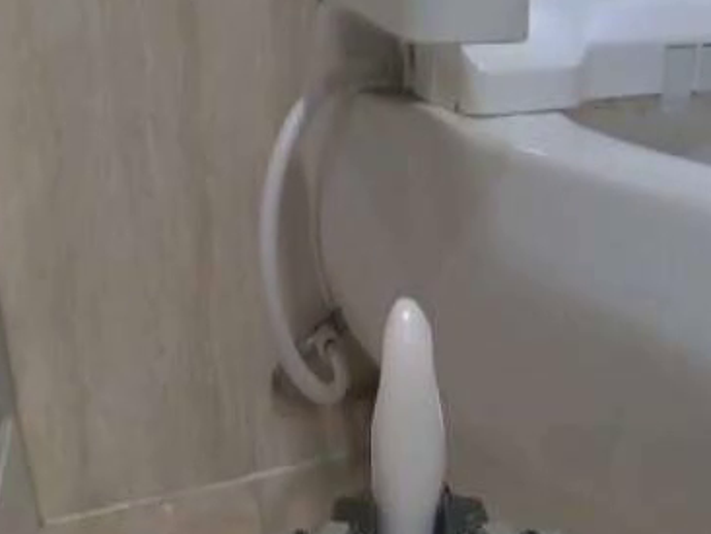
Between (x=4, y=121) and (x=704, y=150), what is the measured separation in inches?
25.08

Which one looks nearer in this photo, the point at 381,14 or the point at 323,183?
the point at 381,14

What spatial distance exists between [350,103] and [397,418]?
36.9 cm

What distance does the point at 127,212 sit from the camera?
643mm

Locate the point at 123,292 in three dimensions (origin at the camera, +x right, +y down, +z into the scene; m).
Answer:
(-0.239, 0.020, 0.650)

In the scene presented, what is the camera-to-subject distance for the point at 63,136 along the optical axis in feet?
2.03

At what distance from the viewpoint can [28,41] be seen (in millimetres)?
601

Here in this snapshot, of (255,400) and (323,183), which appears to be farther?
(255,400)

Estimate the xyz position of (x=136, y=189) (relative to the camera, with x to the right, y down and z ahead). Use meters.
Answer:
(-0.221, -0.059, 0.643)

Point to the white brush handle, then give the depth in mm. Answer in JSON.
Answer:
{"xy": [405, 428], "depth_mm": 187}

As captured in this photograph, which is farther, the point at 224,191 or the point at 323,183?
the point at 224,191

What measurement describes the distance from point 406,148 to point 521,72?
0.292ft

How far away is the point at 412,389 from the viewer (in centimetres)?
18.9

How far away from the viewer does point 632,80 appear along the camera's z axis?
474 millimetres

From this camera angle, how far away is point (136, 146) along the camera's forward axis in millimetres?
639

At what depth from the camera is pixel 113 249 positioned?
0.64m

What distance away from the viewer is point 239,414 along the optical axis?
2.392ft

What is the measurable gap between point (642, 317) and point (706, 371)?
3.4 centimetres
